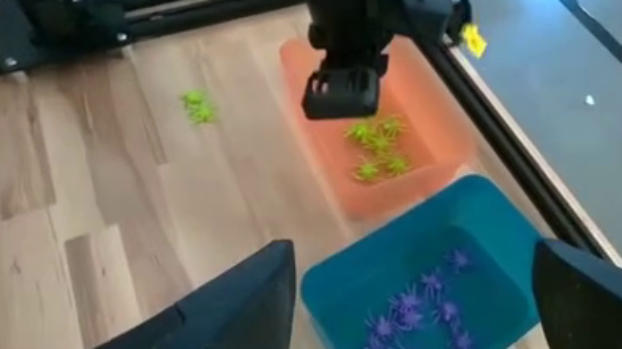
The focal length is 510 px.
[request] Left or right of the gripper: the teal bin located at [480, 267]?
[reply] right
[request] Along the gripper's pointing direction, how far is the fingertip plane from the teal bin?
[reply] ~0.301 meters
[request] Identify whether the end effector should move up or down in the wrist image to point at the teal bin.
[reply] down
